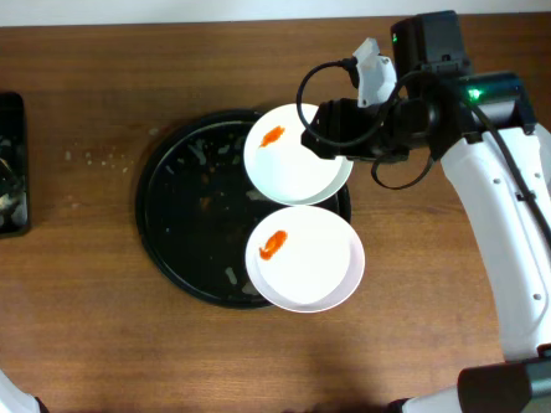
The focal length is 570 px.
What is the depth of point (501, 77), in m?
0.486
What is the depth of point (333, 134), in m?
0.648
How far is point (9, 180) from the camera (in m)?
0.875
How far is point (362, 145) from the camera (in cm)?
63.8
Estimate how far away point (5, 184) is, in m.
0.874
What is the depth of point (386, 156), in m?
0.655
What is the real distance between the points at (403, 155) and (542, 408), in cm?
32.5
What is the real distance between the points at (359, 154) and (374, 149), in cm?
1.7
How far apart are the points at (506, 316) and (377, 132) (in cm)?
23.6
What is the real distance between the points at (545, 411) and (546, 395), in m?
0.029
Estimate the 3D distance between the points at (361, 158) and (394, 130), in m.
0.056
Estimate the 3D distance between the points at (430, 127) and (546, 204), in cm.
10.9
